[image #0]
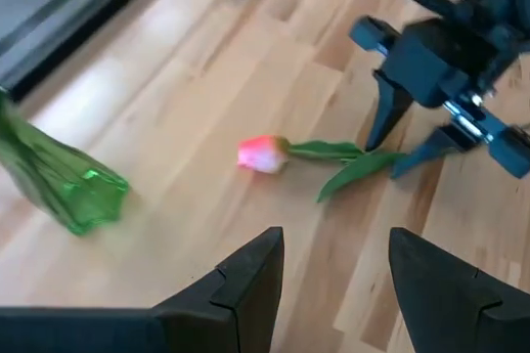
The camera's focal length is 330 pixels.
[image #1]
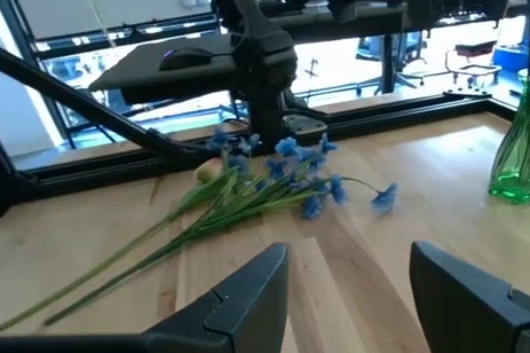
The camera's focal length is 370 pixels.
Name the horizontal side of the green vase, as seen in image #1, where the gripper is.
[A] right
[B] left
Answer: B
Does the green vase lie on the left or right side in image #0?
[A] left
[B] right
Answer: A
